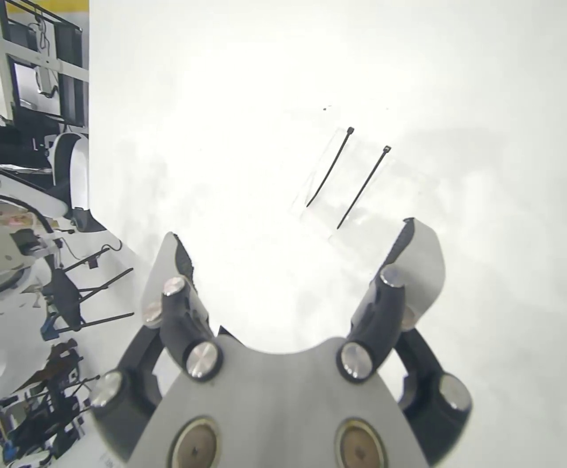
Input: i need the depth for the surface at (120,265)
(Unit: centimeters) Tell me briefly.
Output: The scene depth at the surface at (120,265) is 170.7 cm.
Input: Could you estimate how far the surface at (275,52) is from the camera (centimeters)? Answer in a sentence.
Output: In camera coordinates, the surface at (275,52) has a depth of 22.6 cm.
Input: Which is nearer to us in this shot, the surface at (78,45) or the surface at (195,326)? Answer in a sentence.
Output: Depth-wise, of the surface at (78,45) and the surface at (195,326), the nearer is the surface at (195,326).
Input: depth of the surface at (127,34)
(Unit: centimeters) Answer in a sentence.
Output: The estimated depth of the surface at (127,34) from the camera is 33.4 cm.
